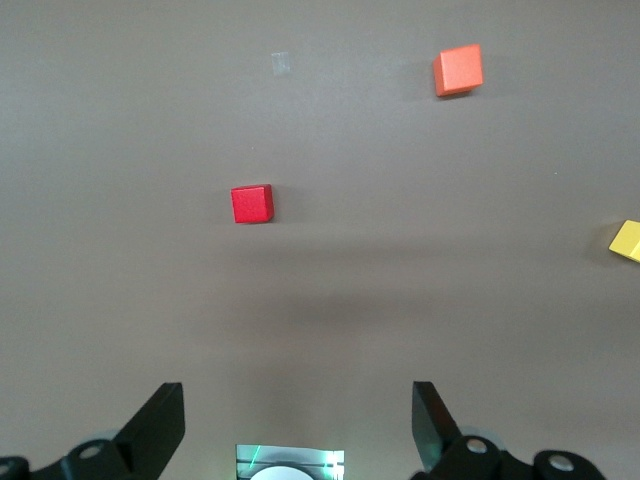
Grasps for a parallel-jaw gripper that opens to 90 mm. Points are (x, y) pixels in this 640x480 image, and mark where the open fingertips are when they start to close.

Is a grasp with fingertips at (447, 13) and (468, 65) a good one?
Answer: No

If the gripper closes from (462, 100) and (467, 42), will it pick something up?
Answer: Yes

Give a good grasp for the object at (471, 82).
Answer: [[435, 51], [474, 93]]

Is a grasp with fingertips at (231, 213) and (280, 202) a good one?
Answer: Yes

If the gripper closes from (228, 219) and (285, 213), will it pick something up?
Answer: Yes

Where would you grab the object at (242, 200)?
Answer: [[249, 174], [255, 230]]

